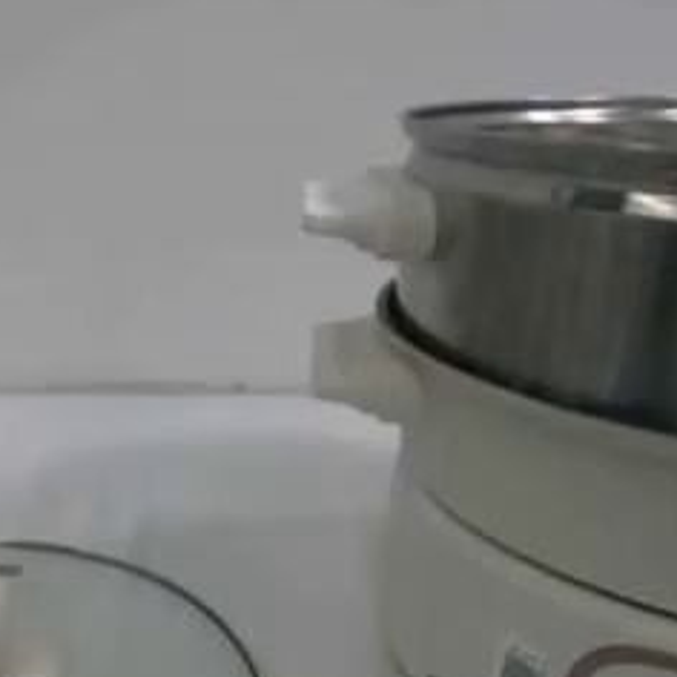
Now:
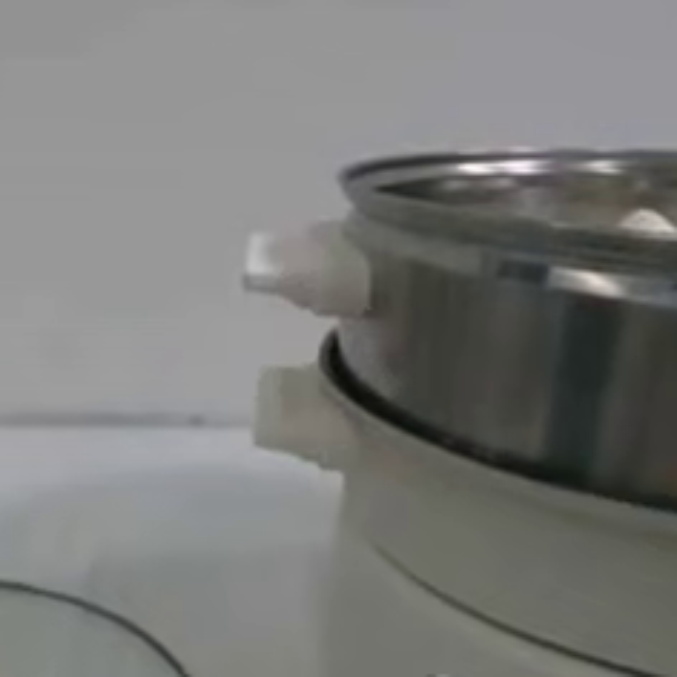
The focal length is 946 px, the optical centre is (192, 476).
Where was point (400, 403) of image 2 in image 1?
[465, 348]
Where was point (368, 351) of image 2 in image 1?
[431, 295]
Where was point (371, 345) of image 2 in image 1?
[434, 289]
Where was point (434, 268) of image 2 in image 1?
[504, 201]
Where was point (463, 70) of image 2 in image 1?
[518, 20]
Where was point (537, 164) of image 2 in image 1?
[606, 113]
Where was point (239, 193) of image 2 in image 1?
[285, 152]
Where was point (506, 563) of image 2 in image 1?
[578, 514]
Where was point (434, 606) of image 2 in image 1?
[498, 562]
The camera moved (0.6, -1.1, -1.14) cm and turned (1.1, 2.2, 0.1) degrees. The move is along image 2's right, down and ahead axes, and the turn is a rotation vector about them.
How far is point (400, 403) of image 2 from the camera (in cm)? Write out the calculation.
In image 1: (465, 348)
Lens distortion: small
Corrected for the turn = (465, 348) rotated by (-1.1, -2.2, -0.1) degrees = (425, 367)
Disparity in y = 367 - 403 = -36 px
Pixels from centre = 367 - 476 = -109 px
Depth = (focal length × move down - pixels from centre × move ahead) / disparity = (946 × (-1.1) - (-109) × (-1.14)) / (-36) = (-1040.6 - 124.26) / (-36) = -1164.86 / (-36) = 32.4 cm
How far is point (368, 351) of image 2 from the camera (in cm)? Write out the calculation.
In image 1: (431, 295)
Lens distortion: small
Corrected for the turn = (431, 295) rotated by (-1.1, -2.2, -0.1) degrees = (392, 315)
Disparity in y = 315 - 351 = -36 px
Pixels from centre = 315 - 476 = -161 px
Depth = (focal length × move down - pixels from centre × move ahead) / disparity = (946 × (-1.1) - (-161) × (-1.14)) / (-36) = (-1040.6 - 183.54) / (-36) = -1224.14 / (-36) = 34.0 cm
